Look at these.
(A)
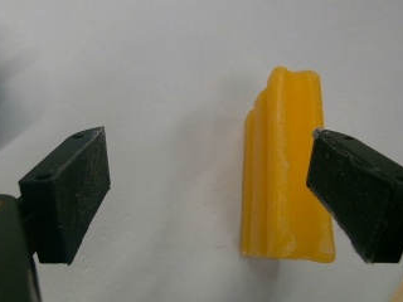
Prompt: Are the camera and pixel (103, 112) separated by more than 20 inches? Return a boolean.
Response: false

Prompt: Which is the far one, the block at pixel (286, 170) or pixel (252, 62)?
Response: pixel (252, 62)

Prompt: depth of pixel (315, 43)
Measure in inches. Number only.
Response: 10.3

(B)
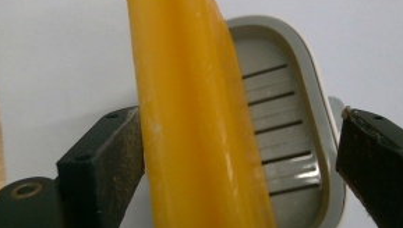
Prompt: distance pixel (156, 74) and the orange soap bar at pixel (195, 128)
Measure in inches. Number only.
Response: 1.0

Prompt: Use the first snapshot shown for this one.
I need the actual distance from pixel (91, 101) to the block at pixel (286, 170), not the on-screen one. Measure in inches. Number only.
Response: 6.4

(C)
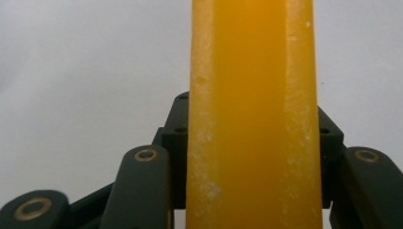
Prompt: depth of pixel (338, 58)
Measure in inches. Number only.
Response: 7.5

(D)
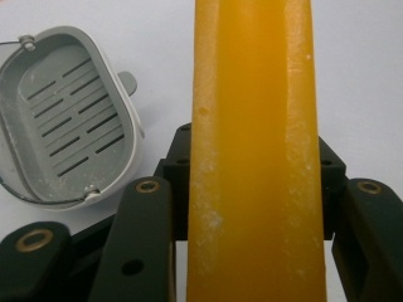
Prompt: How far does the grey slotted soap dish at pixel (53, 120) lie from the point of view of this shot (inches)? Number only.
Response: 8.0

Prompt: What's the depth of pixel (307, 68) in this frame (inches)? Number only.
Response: 2.9

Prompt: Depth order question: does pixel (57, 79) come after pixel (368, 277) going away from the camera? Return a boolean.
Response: true

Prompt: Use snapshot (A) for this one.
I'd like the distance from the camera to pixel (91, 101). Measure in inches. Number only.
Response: 8.6

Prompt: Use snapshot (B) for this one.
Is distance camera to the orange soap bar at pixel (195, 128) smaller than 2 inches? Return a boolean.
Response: false

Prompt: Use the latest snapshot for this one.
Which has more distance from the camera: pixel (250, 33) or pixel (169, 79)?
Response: pixel (169, 79)

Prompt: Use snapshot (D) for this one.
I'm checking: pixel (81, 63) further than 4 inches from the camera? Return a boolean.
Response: true

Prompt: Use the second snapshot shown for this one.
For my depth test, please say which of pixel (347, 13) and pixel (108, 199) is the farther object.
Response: pixel (347, 13)

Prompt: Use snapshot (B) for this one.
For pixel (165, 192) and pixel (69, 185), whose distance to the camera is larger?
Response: pixel (165, 192)

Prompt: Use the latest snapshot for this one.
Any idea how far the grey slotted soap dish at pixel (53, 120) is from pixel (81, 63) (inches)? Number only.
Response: 1.8

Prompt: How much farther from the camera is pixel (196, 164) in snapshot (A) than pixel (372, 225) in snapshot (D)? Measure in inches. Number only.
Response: 5.9

